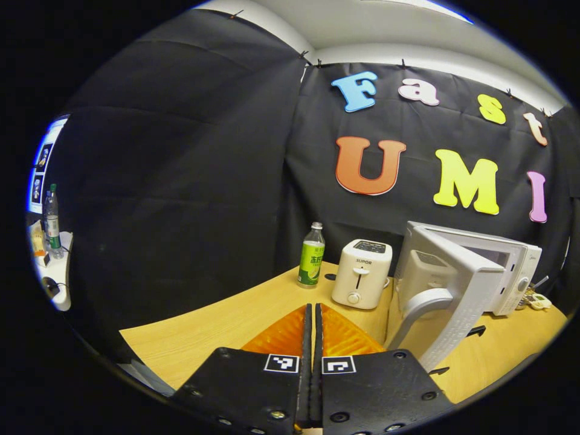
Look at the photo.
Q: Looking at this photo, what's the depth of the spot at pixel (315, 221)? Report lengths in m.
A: 0.832
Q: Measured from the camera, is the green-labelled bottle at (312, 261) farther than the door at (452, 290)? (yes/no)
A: Yes
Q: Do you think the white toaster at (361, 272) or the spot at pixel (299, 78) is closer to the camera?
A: white toaster at (361, 272)
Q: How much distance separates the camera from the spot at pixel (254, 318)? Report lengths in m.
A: 0.337
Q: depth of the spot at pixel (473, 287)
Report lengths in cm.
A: 6.8
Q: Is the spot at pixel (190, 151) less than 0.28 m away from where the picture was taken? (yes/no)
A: No
